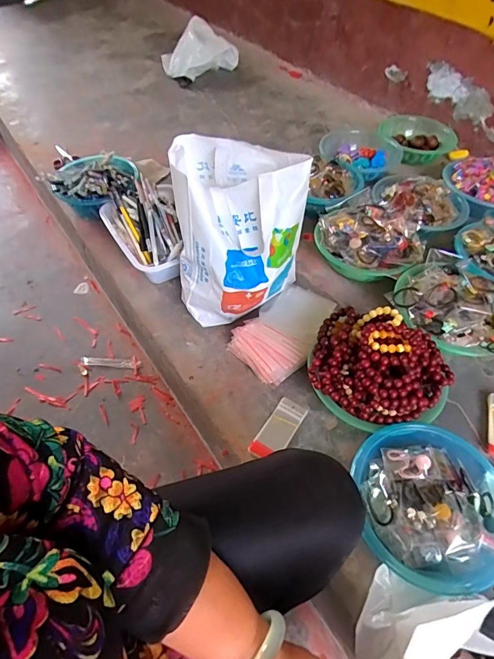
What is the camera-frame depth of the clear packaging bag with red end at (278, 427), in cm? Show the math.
Edges: (297, 403), (258, 458)
Actual size parallel to the image plane ≈ 11.7 cm
Apparent size = √((297 - 258)² + (458 - 403)²) = 67 px
Focal length ≈ 390 px
Distance = focal length · actual size / apparent size = 390 · 11.7 / 67 = 68.1 cm
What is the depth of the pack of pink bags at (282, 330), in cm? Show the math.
Edges: (246, 365), (328, 299)
Actual size parallel to the image plane ≈ 21.0 cm
Apparent size = √((328 - 246)² + (365 - 299)²) = 105 px
Distance = focal length · actual size / apparent size = 390 · 21.0 / 105 = 78.0 cm
